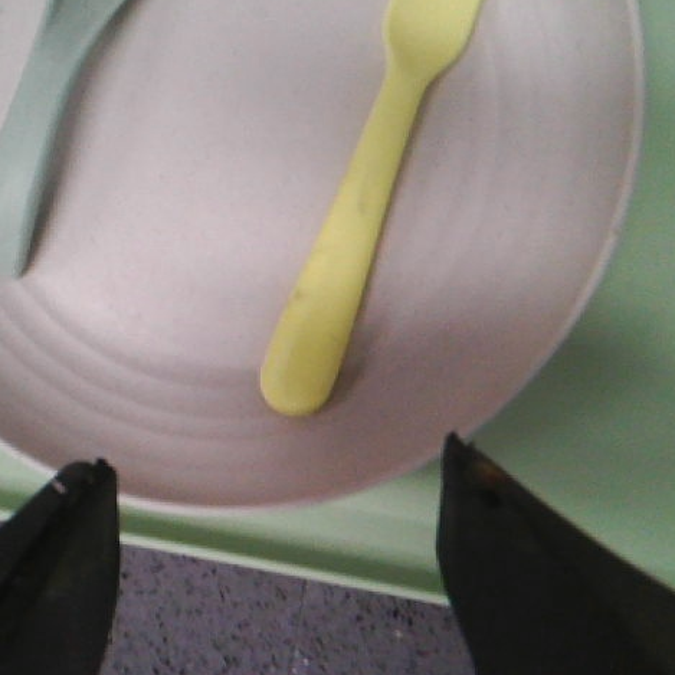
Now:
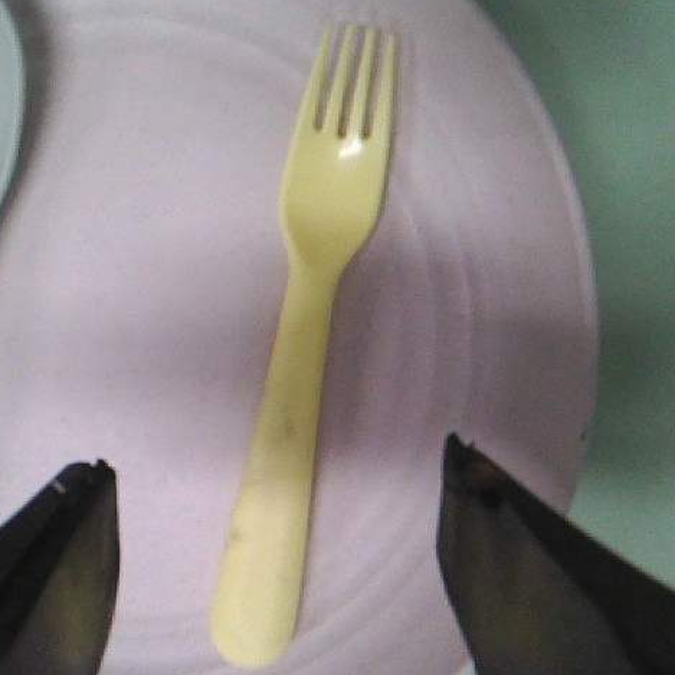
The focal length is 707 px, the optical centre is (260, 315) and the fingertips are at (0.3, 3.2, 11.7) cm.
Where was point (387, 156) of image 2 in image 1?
out of view
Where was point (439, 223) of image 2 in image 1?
[514, 63]
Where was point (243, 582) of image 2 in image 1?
[297, 336]
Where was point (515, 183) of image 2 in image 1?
[588, 33]
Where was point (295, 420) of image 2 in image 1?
[367, 204]
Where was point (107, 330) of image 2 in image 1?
[213, 103]
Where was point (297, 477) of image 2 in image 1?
[360, 251]
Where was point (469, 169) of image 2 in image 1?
[551, 13]
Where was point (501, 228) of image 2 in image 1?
[568, 73]
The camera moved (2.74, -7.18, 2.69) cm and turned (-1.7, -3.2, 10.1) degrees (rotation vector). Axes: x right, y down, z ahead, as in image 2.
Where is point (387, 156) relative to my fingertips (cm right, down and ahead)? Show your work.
In image 1: out of view, so can't triangulate
Depth: about 17.5 cm
Right of the camera = (x - centre x) * depth / focal length = (387 - 260) * 17.5 / 707 = 3.1 cm
Down from the camera = (y - centre y) * depth / focal length = (156 - 315) * 17.5 / 707 = -3.9 cm
From the fingertips = (right, down, depth) - fingertips = (3.1, -3.9, 17.5) - (0.3, 3.2, 11.7) = (2.8, -7.1, 5.8) cm
Between the fingers? no
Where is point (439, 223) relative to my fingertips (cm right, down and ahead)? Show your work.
In image 1: (514, 63)
Lens distortion: small
With the camera's turn undone = (514, 63) rotated by (1.7, 3.2, -10.1) degrees = (511, -12)
Disparity in y = -12 - 223 = -235 px
Pixels from centre = -12 - 315 = -327 px
Depth = (focal length * move down - pixels from centre * move ahead) / disparity = (707 * (-7.18) - (-327) * 2.69) / (-235) = (-5076.26 - (-879.63)) / (-235) = -4196.63 / (-235) = 17.9 cm
Right of the camera = (x - centre x) * depth / focal length = (439 - 260) * 17.9 / 707 = 4.5 cm
Down from the camera = (y - centre y) * depth / focal length = (223 - 315) * 17.9 / 707 = -2.3 cm
From the fingertips = (right, down, depth) - fingertips = (4.5, -2.3, 17.9) - (0.3, 3.2, 11.7) = (4.2, -5.5, 6.2) cm
Between the fingers? no
